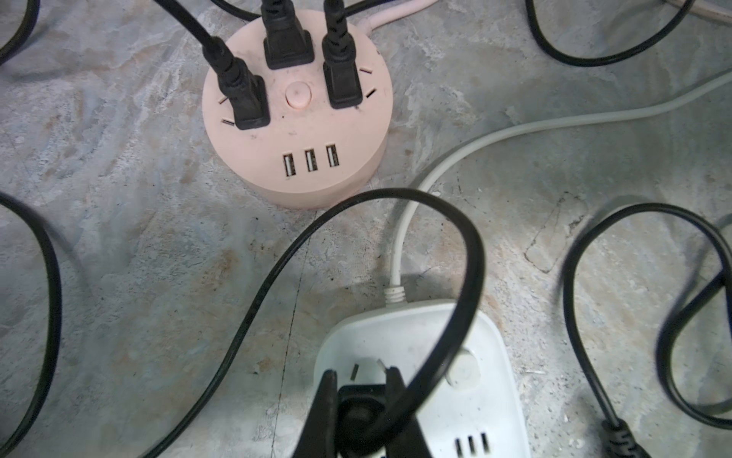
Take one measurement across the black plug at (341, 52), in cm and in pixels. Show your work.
Real size ~ 1.5 cm
Edges: (323, 55), (355, 50)
Apparent size = sqrt((355 - 323)**2 + (55 - 50)**2) = 32 px
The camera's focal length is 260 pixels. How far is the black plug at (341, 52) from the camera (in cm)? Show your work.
Distance = focal length * real size / apparent size = 260 * 1.5 / 32 = 12.2 cm
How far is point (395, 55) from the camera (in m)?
0.18
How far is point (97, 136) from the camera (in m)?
0.17
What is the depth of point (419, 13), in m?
0.19
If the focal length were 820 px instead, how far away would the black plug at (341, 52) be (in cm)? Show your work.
Distance = focal length * real size / apparent size = 820 * 1.5 / 32 = 38.4 cm
